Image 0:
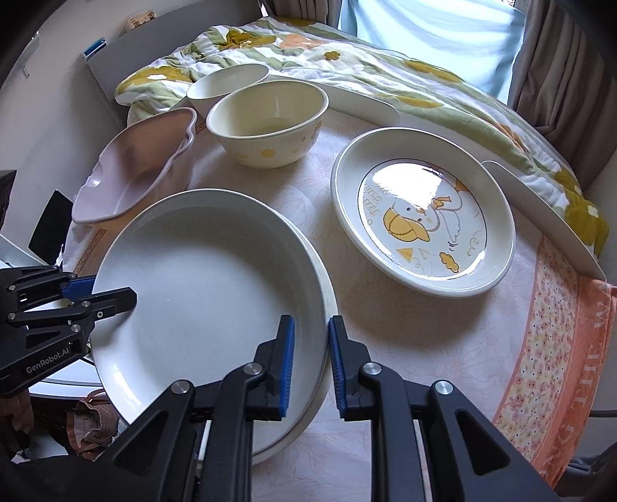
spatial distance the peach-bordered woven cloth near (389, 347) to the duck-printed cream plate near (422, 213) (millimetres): 120
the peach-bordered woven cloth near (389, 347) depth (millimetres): 152
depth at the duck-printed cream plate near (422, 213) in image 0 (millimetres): 191
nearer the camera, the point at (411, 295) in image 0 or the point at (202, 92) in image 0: point at (411, 295) in image 0
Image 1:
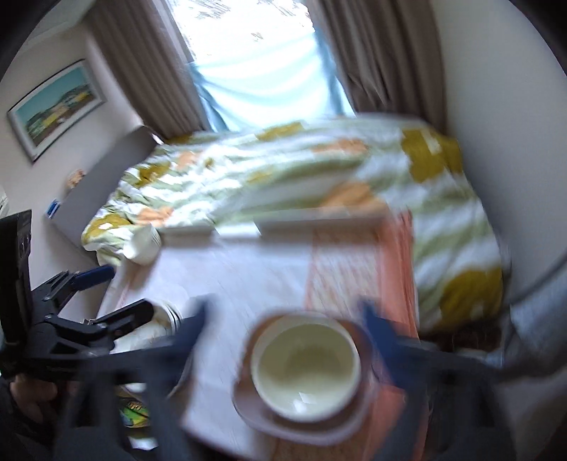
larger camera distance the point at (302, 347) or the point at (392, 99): point at (392, 99)
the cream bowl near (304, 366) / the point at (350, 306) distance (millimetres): 104
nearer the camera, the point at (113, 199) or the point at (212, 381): point at (212, 381)
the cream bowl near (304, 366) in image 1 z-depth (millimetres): 233
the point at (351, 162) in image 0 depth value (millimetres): 191
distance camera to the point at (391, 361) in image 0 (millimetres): 149
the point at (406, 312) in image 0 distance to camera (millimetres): 161
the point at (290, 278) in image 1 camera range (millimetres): 343
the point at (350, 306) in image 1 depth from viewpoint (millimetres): 284
